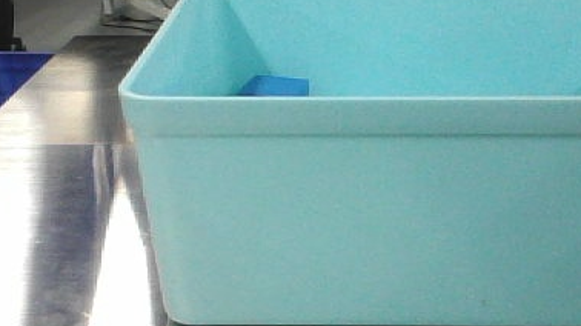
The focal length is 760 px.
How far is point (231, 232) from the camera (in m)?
0.28
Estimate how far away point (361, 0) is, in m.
0.48
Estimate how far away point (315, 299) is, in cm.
29.3
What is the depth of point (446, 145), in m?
0.26
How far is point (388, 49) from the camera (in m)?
0.49
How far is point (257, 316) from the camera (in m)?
0.30
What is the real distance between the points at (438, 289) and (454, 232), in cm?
2.6
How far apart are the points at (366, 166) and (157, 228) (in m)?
0.08
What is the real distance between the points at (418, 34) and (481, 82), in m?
0.05
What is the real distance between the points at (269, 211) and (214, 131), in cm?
3.8
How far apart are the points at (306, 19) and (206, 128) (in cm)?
23.8
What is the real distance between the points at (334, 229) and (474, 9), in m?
0.25
